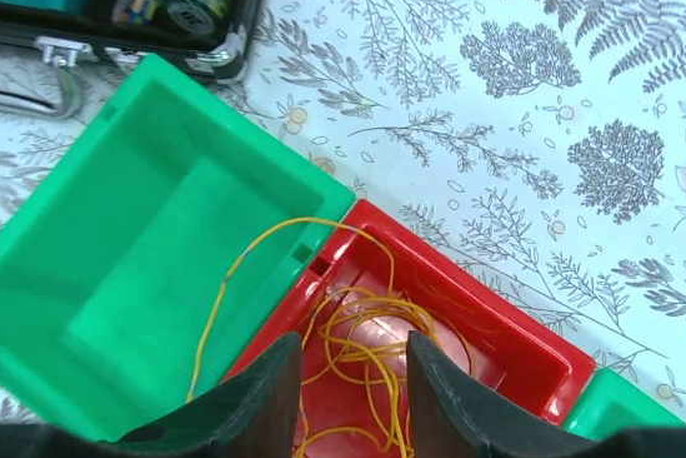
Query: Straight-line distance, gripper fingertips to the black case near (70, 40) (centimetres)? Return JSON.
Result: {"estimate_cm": 25.8}
